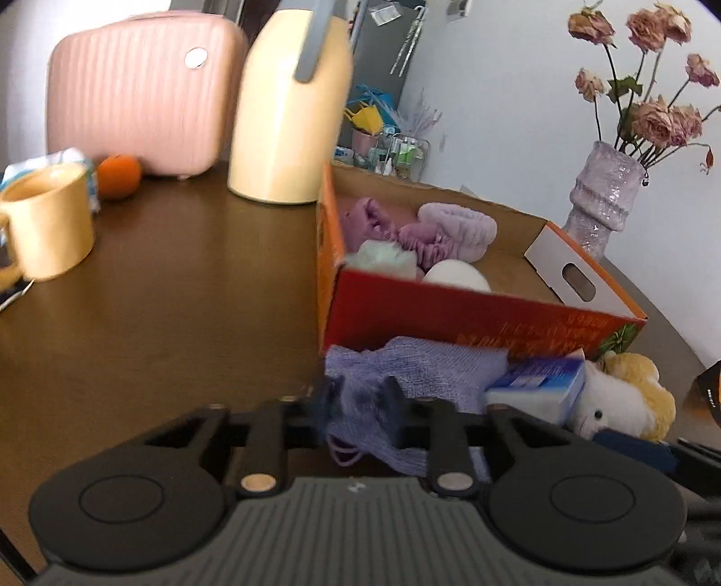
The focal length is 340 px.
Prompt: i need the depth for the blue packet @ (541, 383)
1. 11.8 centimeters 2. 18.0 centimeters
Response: 2.

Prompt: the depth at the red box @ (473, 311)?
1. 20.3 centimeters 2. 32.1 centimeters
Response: 1.

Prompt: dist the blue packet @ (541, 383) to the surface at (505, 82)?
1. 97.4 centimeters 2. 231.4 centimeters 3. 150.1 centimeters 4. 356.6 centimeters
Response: 3.

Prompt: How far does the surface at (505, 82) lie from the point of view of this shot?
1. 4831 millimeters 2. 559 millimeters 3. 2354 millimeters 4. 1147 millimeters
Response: 4.

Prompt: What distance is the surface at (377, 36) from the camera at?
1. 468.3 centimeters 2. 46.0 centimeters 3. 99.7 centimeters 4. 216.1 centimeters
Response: 4.

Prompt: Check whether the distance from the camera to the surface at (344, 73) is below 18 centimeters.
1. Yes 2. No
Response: 2.

